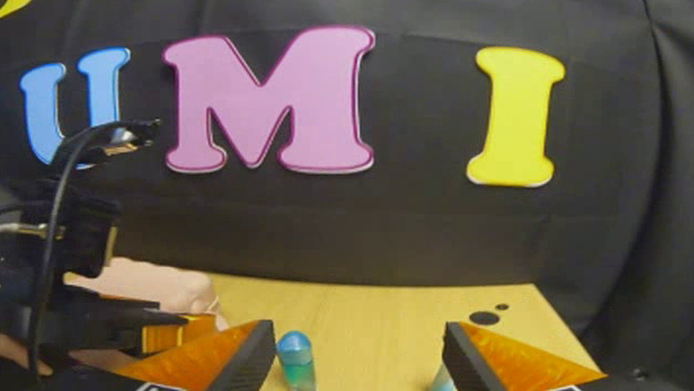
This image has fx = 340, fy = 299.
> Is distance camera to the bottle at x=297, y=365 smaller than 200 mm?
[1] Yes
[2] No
2
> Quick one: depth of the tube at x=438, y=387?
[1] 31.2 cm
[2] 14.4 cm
1
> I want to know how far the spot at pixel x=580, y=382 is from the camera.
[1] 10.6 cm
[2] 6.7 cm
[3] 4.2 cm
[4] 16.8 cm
2
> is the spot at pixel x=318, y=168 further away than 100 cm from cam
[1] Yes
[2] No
2
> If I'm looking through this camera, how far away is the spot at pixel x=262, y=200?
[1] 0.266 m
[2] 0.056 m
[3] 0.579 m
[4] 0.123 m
3
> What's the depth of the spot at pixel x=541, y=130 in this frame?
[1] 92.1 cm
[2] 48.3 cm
2
